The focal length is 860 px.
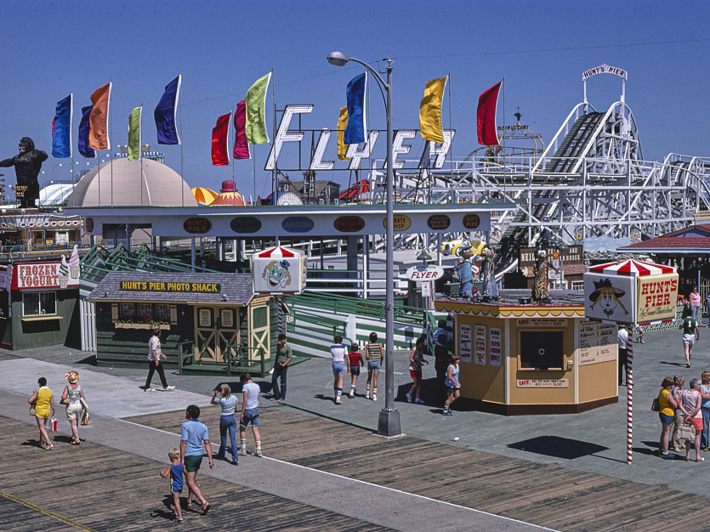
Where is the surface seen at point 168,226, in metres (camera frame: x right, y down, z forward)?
(-7.82, -1.66, 35.94)

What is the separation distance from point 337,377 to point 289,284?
265 centimetres

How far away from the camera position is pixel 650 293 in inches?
632

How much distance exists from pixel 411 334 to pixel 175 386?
833 centimetres

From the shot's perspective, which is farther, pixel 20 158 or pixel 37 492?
pixel 20 158

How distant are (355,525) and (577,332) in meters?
8.81

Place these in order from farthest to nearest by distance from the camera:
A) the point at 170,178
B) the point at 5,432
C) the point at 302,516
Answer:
the point at 170,178 > the point at 5,432 > the point at 302,516

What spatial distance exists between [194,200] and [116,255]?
3028cm

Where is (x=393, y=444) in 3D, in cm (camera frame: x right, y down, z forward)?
(78, 365, 1752)

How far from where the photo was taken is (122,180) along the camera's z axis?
2286 inches

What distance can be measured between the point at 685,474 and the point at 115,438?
445 inches

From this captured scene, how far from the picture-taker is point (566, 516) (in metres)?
12.8

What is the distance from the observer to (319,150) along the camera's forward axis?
1475 inches

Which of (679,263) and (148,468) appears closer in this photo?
(148,468)

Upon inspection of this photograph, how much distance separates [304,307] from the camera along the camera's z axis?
28750 millimetres

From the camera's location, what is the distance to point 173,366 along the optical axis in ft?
84.4

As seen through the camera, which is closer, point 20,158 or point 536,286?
point 536,286

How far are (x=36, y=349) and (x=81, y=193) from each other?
3035 cm

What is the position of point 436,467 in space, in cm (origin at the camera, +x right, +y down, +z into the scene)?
(150, 370, 1567)

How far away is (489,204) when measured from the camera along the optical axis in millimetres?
36781

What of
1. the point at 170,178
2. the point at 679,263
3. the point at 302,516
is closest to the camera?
the point at 302,516

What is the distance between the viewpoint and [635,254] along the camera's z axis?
41000 millimetres

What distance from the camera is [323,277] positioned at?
37750mm
